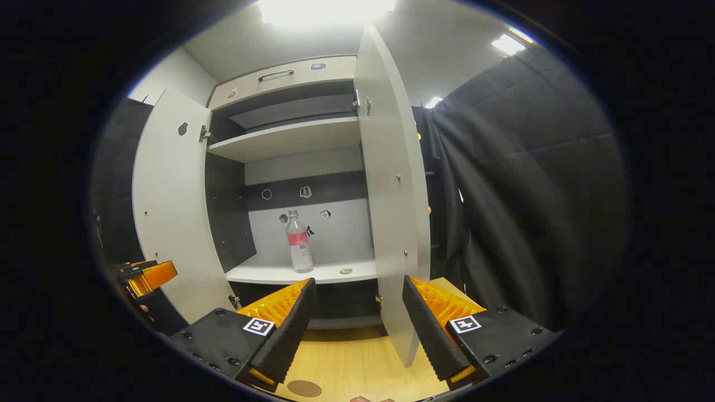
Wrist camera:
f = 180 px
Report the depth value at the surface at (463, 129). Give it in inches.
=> Roughly 33.5 inches.
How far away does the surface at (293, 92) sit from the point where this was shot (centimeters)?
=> Roughly 41.3 centimeters.
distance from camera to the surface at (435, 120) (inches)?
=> Roughly 43.7 inches.
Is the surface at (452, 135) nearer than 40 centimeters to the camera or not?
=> No.
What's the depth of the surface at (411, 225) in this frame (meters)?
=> Roughly 0.184 meters.
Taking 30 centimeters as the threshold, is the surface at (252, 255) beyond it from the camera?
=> Yes.
